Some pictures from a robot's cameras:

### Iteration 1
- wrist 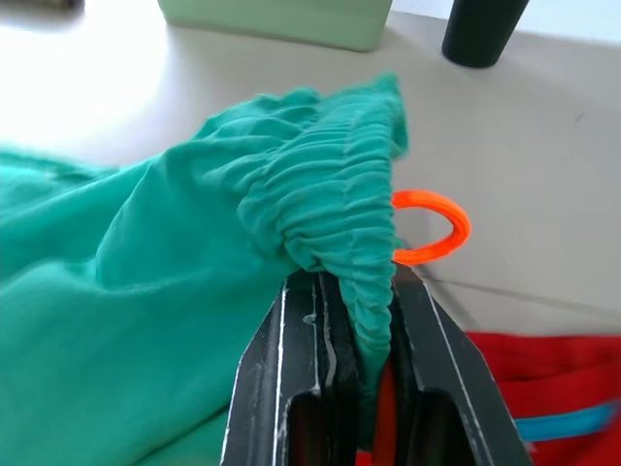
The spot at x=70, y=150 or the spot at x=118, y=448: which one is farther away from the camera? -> the spot at x=70, y=150
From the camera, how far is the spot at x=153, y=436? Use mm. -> 91 mm
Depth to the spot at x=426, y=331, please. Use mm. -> 62 mm
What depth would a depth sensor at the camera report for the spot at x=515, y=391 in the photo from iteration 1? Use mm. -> 179 mm

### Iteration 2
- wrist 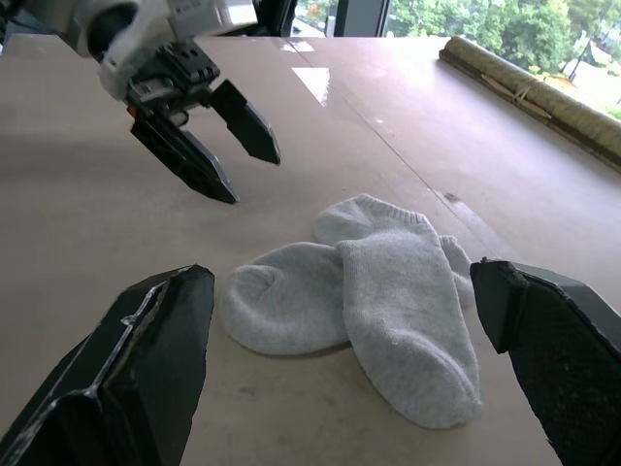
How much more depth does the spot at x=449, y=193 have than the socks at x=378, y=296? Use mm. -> 114 mm
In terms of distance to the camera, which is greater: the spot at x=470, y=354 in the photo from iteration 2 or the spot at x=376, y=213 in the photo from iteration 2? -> the spot at x=376, y=213 in the photo from iteration 2
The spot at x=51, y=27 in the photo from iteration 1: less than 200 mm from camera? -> no
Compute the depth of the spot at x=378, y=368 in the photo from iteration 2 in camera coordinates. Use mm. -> 211 mm
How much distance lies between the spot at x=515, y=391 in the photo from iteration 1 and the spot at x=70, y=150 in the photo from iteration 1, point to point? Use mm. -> 321 mm
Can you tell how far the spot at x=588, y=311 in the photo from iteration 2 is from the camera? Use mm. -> 69 mm
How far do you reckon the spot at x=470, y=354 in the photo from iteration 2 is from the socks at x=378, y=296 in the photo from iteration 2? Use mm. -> 63 mm
